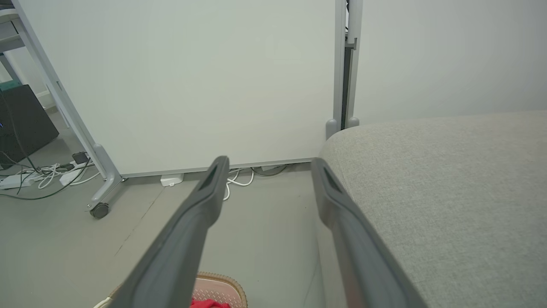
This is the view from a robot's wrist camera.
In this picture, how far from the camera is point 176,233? 0.066 meters
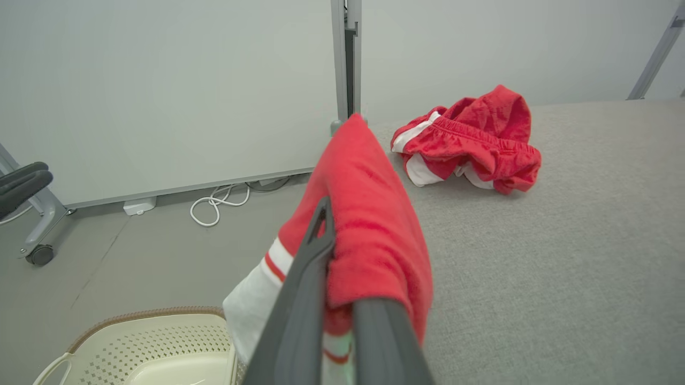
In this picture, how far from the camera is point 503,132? 0.305 meters
